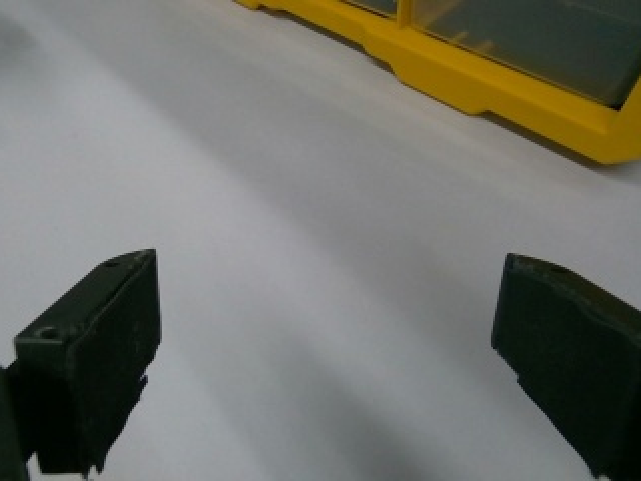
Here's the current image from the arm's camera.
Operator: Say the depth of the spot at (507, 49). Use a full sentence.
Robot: The distance from the camera to the spot at (507, 49) is 21.5 centimeters.
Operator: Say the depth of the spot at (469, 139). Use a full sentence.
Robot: The distance from the camera to the spot at (469, 139) is 22.5 centimeters.
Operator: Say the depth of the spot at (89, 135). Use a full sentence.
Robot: The distance from the camera to the spot at (89, 135) is 25.9 centimeters.
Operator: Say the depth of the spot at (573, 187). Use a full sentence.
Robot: The distance from the camera to the spot at (573, 187) is 20.3 centimeters.
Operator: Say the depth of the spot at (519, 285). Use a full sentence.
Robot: The distance from the camera to the spot at (519, 285) is 9.4 centimeters.
